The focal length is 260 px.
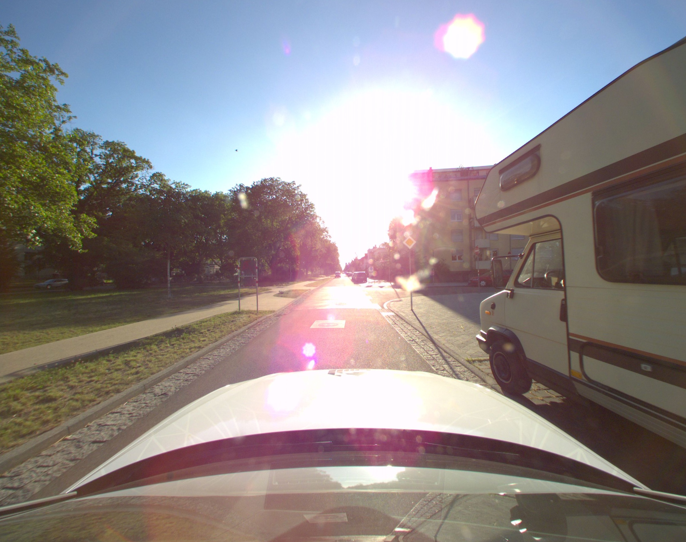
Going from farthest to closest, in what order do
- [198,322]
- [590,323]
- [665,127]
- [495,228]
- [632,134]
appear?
[198,322], [495,228], [590,323], [632,134], [665,127]

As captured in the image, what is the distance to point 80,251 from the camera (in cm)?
2113

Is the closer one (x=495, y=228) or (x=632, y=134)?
(x=632, y=134)

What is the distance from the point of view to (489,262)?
297 centimetres

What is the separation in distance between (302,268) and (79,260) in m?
39.9

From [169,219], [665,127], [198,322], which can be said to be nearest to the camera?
[665,127]

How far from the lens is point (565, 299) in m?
2.19

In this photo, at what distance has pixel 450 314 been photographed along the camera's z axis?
899 centimetres

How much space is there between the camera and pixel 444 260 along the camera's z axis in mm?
35594

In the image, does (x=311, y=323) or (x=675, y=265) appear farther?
(x=311, y=323)

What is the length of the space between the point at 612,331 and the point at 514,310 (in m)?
1.22

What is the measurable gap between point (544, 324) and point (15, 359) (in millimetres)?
8222

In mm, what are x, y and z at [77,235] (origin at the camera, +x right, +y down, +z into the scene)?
(-21844, -2858, 21778)

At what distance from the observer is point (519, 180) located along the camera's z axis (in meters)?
2.65

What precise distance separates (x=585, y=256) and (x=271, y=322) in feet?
26.3

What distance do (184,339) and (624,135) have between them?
306 inches

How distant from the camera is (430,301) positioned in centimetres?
1299

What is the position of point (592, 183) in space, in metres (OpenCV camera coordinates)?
(1.83, -0.63, 1.90)

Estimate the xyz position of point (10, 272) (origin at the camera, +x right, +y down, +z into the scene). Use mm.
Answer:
(-29852, 155, 23835)

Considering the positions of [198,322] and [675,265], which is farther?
[198,322]

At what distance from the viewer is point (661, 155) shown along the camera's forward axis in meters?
1.48

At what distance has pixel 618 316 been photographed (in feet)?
5.80

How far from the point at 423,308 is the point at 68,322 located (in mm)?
11608
